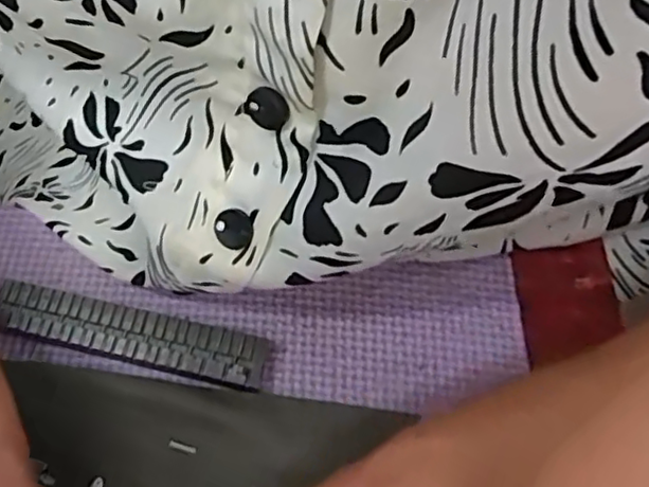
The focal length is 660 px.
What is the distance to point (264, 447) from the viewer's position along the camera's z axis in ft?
0.701

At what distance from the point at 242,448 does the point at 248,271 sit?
61 millimetres

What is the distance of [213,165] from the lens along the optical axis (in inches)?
7.67

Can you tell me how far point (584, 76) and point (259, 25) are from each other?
6.9 cm

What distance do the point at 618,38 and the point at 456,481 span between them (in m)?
0.089

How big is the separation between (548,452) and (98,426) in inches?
5.59

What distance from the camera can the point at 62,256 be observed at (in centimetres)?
24.2

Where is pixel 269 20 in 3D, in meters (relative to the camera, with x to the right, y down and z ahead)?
(-0.013, -0.051, 0.149)

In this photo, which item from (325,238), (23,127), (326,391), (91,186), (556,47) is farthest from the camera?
(23,127)

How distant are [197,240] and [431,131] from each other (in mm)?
78

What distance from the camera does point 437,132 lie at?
0.154 meters

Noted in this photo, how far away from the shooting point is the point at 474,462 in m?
0.139

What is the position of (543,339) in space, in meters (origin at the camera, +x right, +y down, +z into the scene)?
(0.079, 0.035, 0.262)

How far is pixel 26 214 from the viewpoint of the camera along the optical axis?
0.248 m

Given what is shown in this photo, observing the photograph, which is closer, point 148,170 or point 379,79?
point 379,79

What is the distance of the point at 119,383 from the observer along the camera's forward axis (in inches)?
8.63

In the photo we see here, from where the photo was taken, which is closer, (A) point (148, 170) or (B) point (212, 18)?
(B) point (212, 18)

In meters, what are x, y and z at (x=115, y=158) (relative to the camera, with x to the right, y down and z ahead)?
(-0.066, -0.027, 0.201)

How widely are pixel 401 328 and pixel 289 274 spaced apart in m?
0.071

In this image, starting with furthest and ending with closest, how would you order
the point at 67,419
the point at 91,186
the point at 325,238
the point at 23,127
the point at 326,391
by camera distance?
the point at 23,127
the point at 91,186
the point at 326,391
the point at 67,419
the point at 325,238

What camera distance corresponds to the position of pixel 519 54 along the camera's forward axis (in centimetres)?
13.9

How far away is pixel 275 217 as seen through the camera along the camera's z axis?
0.187 metres

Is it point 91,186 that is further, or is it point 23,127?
point 23,127
